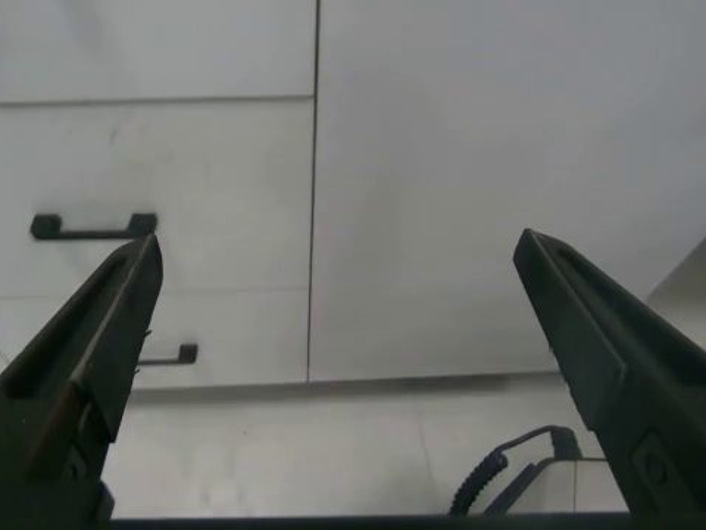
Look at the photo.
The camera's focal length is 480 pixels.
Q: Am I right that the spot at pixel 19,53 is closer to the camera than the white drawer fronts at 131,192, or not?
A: Yes
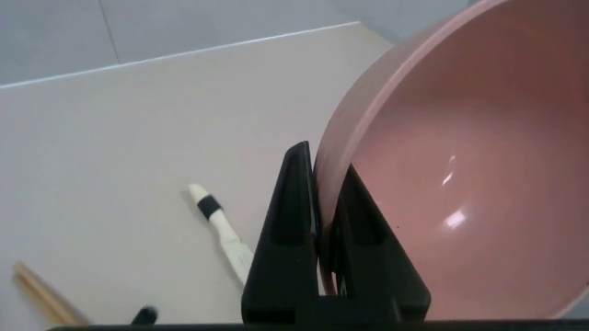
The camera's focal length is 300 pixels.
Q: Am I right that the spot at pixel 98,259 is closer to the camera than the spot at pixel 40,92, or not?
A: Yes
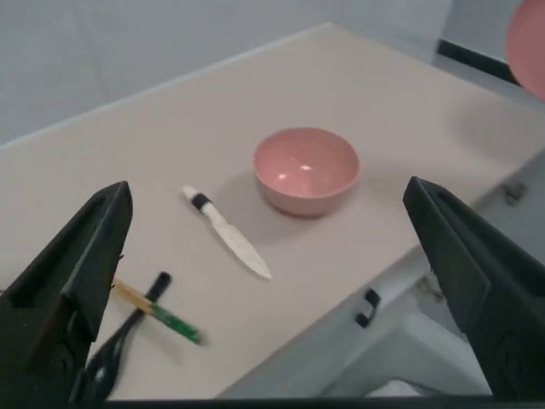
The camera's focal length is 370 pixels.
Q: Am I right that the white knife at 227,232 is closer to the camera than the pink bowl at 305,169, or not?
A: Yes
